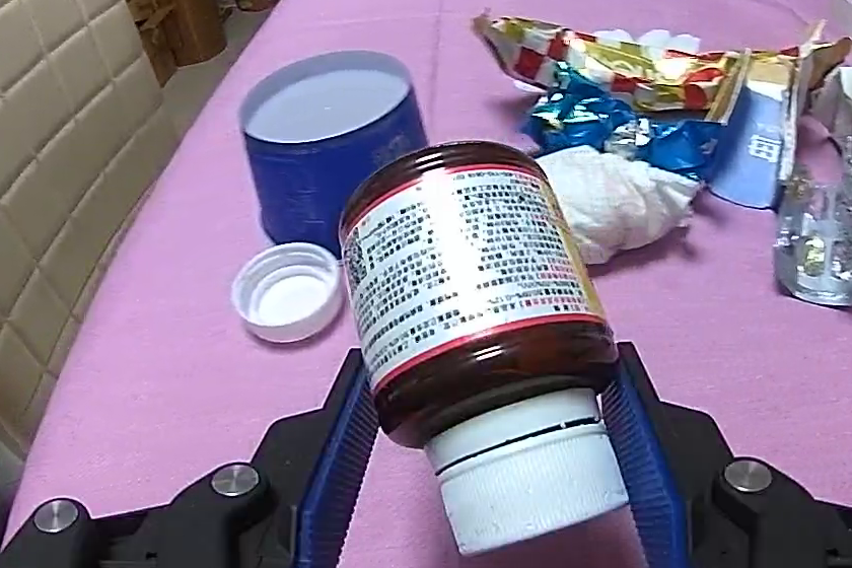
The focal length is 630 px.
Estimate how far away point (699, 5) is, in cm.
40.1
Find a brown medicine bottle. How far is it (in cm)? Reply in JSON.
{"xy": [488, 344], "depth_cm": 9.2}
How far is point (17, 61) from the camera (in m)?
0.398
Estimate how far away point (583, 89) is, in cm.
26.3
